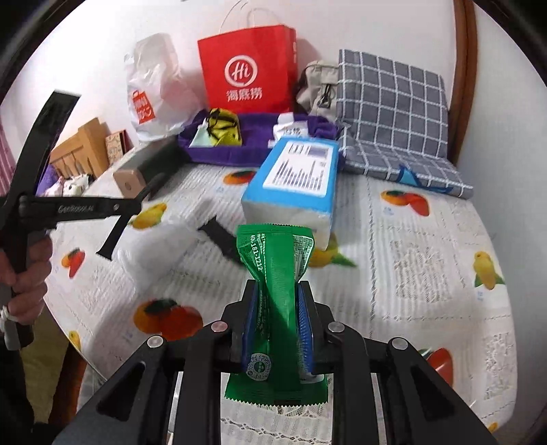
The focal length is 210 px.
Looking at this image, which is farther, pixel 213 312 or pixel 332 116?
pixel 332 116

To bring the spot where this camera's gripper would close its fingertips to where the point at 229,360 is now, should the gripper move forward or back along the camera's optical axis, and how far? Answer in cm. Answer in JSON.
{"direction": "back", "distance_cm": 6.8}

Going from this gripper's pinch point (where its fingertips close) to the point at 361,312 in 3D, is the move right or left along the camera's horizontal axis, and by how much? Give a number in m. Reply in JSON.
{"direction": "right", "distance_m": 0.074}

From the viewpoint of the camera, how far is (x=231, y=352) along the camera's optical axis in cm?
6.5

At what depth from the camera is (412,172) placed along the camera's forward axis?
285 mm

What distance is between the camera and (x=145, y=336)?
0.160 meters

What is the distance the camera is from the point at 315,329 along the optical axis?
0.247 feet

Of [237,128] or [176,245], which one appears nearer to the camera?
[176,245]

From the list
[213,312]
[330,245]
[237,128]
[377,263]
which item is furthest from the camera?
[237,128]

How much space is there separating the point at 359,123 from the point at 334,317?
37.6 cm

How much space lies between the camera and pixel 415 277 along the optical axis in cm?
18.9

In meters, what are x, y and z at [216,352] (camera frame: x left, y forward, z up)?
(0.022, 0.064, -0.042)

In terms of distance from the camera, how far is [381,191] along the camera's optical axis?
288mm

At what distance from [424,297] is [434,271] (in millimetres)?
40

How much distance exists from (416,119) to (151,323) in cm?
56.5

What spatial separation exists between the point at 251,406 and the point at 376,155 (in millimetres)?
387

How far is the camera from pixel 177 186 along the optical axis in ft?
1.089

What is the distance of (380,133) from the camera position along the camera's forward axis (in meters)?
0.369

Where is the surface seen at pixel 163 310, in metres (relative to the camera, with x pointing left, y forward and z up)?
(0.115, 0.180, -0.078)

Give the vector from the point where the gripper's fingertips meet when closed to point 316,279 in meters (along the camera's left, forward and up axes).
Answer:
(-0.036, 0.070, -0.009)

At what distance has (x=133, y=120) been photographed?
18.54 inches

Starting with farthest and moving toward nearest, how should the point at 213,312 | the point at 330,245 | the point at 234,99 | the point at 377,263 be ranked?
1. the point at 234,99
2. the point at 330,245
3. the point at 377,263
4. the point at 213,312

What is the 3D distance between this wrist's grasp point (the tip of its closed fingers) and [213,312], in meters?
0.088

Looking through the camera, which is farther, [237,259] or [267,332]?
[237,259]

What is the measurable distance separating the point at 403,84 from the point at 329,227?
0.398 metres

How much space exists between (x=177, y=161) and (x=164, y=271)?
24.5cm

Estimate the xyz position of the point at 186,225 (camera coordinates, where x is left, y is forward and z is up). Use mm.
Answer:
(121, 262, 11)
